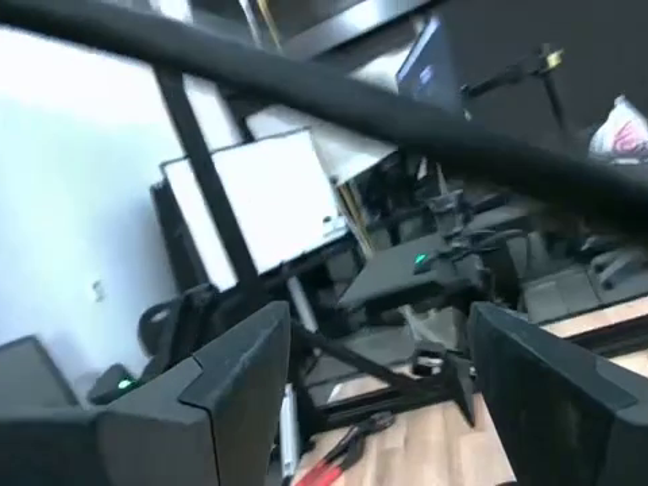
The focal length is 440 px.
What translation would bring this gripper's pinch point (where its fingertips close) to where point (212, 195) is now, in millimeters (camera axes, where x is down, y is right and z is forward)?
(-103, -209, 664)

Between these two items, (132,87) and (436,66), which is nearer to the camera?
(436,66)

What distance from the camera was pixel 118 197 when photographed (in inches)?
118.45

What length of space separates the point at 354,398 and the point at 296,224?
2.391 meters

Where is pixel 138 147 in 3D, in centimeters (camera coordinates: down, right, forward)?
(-68.4, -133.0, 318.3)

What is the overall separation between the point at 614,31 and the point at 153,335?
3390mm

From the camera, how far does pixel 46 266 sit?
2.637 m

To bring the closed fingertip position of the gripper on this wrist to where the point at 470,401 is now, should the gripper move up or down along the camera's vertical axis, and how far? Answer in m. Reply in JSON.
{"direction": "down", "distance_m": 0.170}

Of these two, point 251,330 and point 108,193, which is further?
point 108,193

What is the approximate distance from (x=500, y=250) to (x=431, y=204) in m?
0.289

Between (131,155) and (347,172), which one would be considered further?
(347,172)

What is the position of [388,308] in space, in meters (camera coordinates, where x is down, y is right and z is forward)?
(0.164, 0.162, 1.088)

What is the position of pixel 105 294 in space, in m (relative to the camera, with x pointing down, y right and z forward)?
(0.329, -1.379, 2.811)

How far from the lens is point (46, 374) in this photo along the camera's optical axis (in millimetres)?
2392

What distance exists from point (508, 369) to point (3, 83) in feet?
11.178

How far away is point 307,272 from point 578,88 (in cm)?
231.1

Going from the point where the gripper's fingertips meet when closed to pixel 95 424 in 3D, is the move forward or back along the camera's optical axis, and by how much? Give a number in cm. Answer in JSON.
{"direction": "back", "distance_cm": 7.2}

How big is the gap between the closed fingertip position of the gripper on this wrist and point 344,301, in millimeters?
1020

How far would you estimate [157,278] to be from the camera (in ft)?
10.046

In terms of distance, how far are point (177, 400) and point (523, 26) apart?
353.9 centimetres

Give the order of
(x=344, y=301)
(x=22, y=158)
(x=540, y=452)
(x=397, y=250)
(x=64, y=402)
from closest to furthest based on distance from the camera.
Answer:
(x=540, y=452)
(x=344, y=301)
(x=397, y=250)
(x=64, y=402)
(x=22, y=158)

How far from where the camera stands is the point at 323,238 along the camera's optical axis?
328.6 centimetres

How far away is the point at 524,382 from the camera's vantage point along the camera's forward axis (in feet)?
0.258

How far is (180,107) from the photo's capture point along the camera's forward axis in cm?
76.3

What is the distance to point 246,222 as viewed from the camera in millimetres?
2977

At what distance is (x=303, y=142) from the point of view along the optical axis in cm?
330.7

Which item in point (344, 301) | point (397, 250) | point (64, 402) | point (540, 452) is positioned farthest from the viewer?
point (64, 402)
